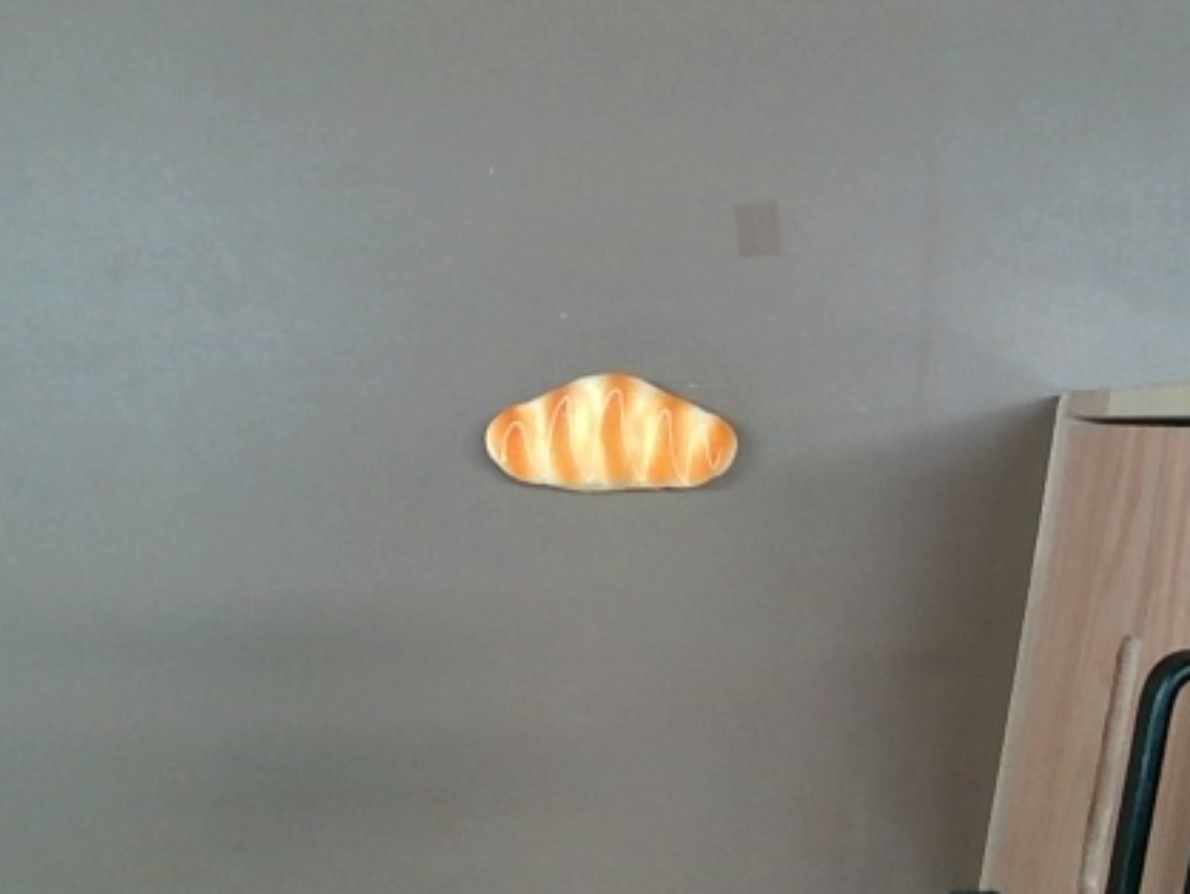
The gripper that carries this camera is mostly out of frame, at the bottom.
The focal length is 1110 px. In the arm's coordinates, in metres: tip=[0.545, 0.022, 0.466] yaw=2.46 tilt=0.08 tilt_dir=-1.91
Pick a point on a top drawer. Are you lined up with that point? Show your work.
Top drawer: pixel (1171, 661)
Spot straight below the gripper: (695, 527)
Error right in the picture ≈ 0.164 m
Error up in the picture ≈ -0.018 m
Picture right, in the arm's axes = (cos(yaw), sin(yaw)) = (cos(2.46), sin(2.46)) = (-0.777, 0.630)
Picture up, in the arm's axes = (-sin(yaw), cos(yaw)) = (-0.630, -0.777)
Move = error right · picture right + error up · picture up = 0.164 · (-0.777, 0.630) + (-0.018) · (-0.630, -0.777) = (-0.116, 0.117) m
Target = tip + move = (0.545, 0.022) + (-0.116, 0.117) = (0.429, 0.139) m
Distance to move = √((-0.116)² + 0.117²) = 0.165 m
Lined up (within 0.02 m)? 0.165 ≥ 0.02, so no
